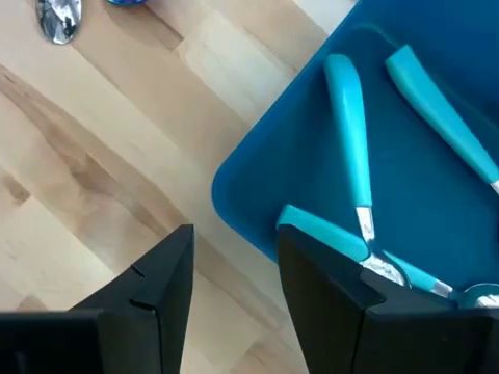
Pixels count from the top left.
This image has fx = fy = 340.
The teal handle at (415, 84) lies ahead of the gripper tips, along the gripper axis, by 5.3in.
The distance separating the silver spoon at (61, 15) from the fingertips is 8.1in.
The arm's lateral step to align the jaws with the teal handle at (415, 84) is 4.8in to the right.
